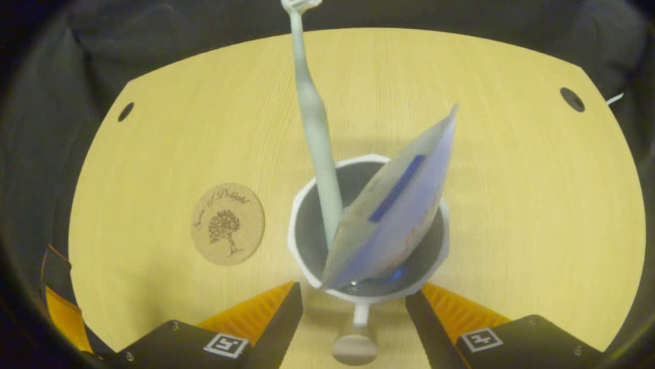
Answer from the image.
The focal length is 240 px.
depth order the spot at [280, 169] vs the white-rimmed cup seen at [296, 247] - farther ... the spot at [280, 169]
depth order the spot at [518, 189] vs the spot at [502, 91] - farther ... the spot at [502, 91]
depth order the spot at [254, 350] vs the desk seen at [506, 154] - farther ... the desk seen at [506, 154]
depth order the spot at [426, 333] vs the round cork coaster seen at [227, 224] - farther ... the round cork coaster seen at [227, 224]
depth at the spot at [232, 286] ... 8 inches
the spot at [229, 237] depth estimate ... 9 inches
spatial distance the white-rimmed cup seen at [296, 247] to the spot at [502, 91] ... 12 inches
